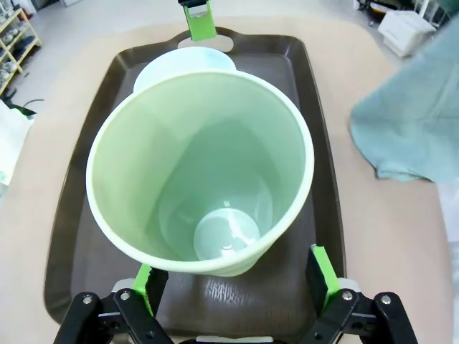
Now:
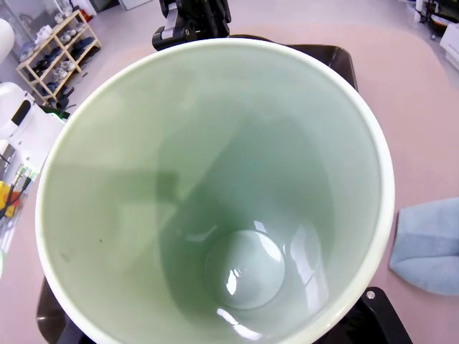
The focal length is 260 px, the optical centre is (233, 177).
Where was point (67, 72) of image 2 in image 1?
[9, 74]
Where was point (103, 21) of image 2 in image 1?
[43, 19]
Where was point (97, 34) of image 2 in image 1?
[37, 33]
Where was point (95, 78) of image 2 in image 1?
[37, 78]
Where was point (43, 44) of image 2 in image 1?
out of view
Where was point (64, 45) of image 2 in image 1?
[6, 46]
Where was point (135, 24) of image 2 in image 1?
[75, 20]
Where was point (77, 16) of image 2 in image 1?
[19, 15]
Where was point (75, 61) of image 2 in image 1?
[17, 61]
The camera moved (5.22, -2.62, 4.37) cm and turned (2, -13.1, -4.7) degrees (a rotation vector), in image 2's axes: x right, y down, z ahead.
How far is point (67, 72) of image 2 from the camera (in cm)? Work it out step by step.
In image 1: (9, 74)
Lens distortion: too large to triangulate
Estimated depth ≈ 226.1 cm
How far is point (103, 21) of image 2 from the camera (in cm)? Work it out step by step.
In image 1: (43, 19)
Lens distortion: too large to triangulate
Estimated depth ≈ 330.0 cm
